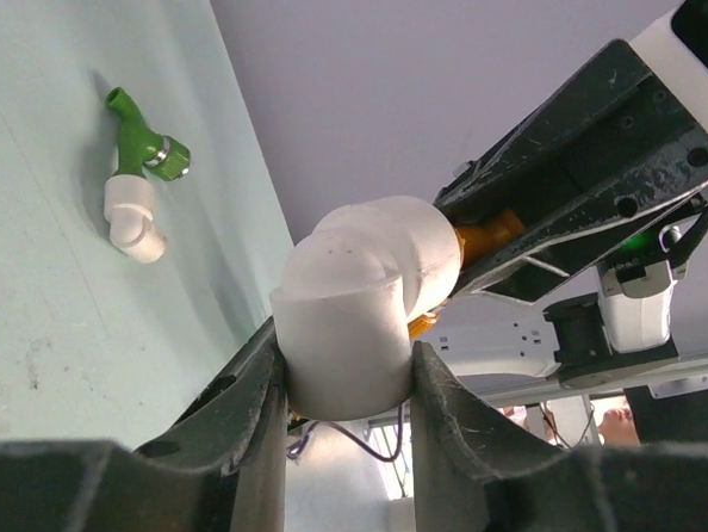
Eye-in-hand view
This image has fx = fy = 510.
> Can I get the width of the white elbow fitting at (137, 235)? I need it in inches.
Approximately 1.3 inches
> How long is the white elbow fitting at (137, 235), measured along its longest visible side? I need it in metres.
Approximately 0.073 metres
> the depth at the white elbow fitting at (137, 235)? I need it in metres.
Approximately 0.404 metres
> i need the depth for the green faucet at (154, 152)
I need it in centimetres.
Approximately 45.6 centimetres
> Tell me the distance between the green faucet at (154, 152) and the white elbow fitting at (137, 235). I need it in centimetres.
Approximately 9.6 centimetres
